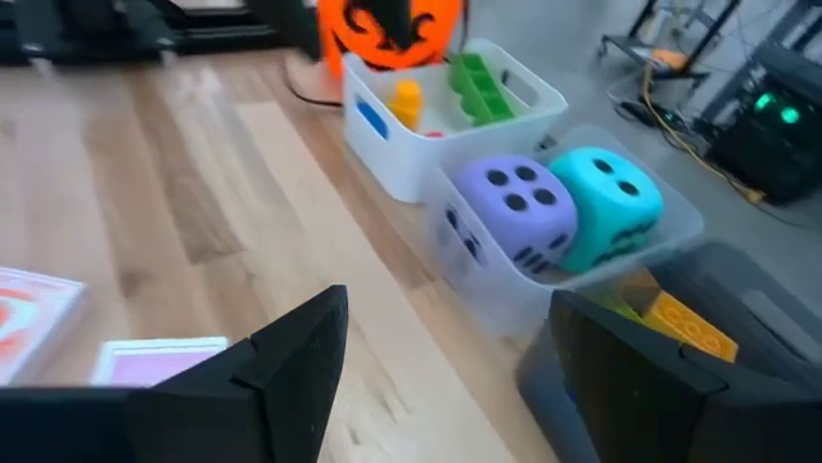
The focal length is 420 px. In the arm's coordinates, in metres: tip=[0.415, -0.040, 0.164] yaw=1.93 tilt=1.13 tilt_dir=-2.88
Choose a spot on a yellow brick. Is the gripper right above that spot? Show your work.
Yellow brick: pixel (405, 99)
Going straight down, the gripper lands: below the picture
Offset right in the picture ≈ 0.005 m
Offset up in the picture ≈ 0.310 m
Picture right, in the arm's axes = (cos(yaw), sin(yaw)) = (cos(1.93), sin(1.93)) = (-0.352, 0.936)
Picture up, in the arm's axes = (-sin(yaw), cos(yaw)) = (-0.936, -0.352)
Move = offset right × picture right + offset up × picture up = 0.005 × (-0.352, 0.936) + 0.310 × (-0.936, -0.352) = (-0.292, -0.104) m
New position = tip + move = (0.415, -0.040) + (-0.292, -0.104) = (0.123, -0.144) m
Length of the move = √((-0.292)² + (-0.104)²) = 0.310 m
Lined up (within 0.02 m)? 0.310 ≥ 0.02, so no
